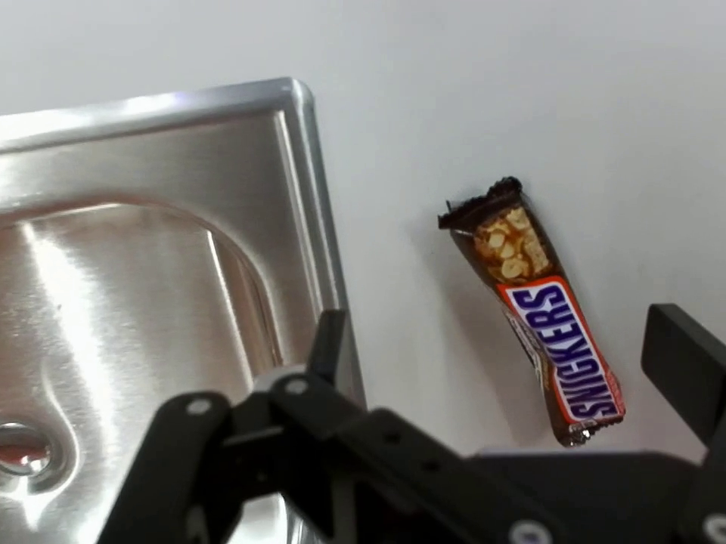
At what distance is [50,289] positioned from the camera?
22.7 centimetres

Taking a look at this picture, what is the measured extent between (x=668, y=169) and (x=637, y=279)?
1.90 inches

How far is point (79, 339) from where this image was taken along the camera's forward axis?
236 millimetres

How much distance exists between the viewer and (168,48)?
0.197 metres

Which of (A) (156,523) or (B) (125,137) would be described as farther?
(B) (125,137)

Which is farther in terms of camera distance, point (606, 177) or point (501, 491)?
point (606, 177)

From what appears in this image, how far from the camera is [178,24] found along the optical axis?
195 mm

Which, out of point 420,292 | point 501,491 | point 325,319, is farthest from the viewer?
point 420,292

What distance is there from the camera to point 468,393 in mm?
256

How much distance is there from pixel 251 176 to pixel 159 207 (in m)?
0.038

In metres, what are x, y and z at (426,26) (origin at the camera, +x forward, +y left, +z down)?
(0.197, -0.023, -0.087)

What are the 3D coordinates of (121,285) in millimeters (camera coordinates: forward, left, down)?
(228, 97, 6)

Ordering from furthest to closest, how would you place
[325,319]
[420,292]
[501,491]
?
1. [420,292]
2. [325,319]
3. [501,491]

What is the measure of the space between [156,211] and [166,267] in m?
0.023

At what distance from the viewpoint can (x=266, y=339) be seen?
23.6cm

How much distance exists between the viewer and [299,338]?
0.767 feet

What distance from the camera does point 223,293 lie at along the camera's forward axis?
0.231m

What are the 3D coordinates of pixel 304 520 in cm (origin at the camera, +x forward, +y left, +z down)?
(11.3, 1.2, 5.0)

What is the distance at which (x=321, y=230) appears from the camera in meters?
0.218

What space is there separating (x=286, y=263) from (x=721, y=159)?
0.588 ft

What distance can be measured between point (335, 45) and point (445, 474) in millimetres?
162

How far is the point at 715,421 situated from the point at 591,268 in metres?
0.116
